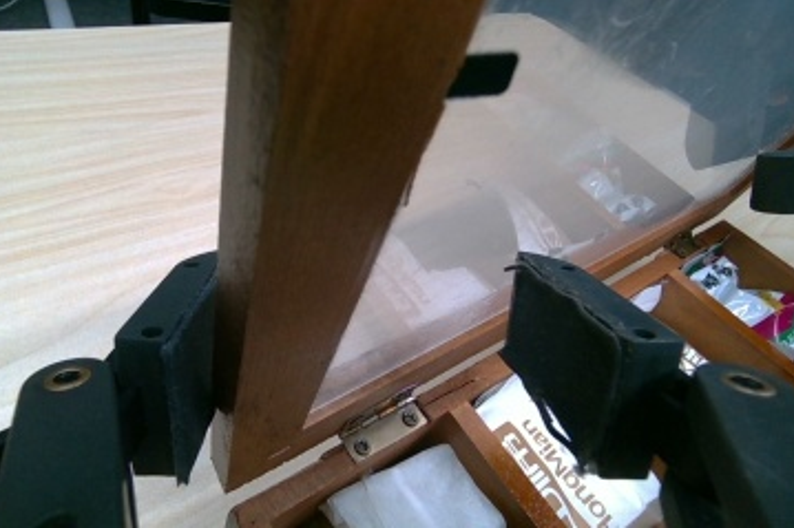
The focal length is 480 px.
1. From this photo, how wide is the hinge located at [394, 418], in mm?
approximately 11 mm
